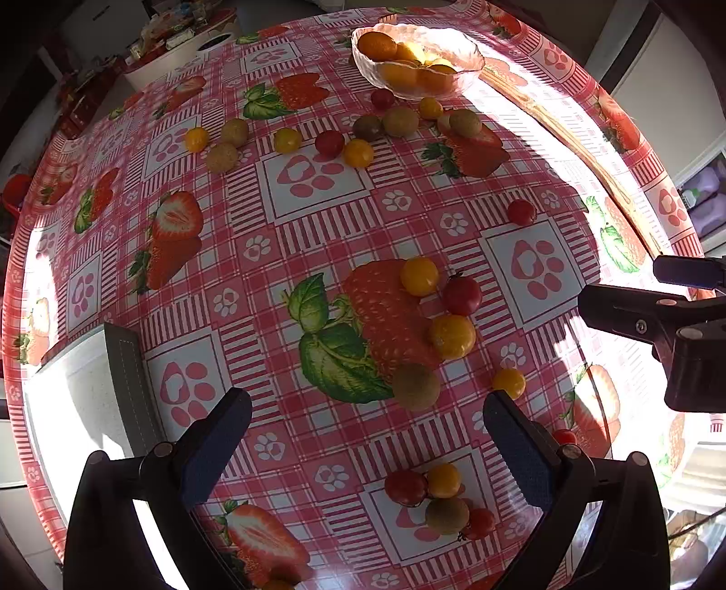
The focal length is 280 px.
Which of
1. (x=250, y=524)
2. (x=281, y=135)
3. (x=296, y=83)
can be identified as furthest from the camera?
(x=296, y=83)

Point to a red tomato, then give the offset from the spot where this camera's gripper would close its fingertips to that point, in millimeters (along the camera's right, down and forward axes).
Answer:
[462, 295], offset (53, -42, 15)

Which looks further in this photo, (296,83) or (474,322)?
(296,83)

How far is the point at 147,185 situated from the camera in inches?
7.39

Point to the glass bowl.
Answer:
(472,56)

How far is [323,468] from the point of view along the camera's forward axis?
14.1 cm

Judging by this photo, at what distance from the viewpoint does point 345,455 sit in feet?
0.470

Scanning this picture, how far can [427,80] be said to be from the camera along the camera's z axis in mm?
160

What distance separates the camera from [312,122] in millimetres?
195

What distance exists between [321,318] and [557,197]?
0.210 meters

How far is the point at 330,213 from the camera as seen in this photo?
174 mm

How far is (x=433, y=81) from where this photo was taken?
15.9 centimetres

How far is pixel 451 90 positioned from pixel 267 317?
22.9 centimetres

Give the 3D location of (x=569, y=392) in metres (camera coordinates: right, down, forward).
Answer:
(0.139, 0.056, 0.148)

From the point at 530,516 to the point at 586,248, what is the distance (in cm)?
20.6

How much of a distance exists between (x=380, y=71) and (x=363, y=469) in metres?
0.285

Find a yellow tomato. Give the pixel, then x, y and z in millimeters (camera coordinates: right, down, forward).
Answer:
(419, 276), at (29, -18, 149)

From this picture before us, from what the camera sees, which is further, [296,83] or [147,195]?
[296,83]

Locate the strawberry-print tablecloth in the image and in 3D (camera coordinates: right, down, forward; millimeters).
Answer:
[317,181], at (-34, -90, 181)

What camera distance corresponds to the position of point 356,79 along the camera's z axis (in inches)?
8.27

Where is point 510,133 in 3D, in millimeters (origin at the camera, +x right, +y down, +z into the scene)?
(133, -162, 195)

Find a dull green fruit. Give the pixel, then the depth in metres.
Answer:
(415, 386), 0.138 metres
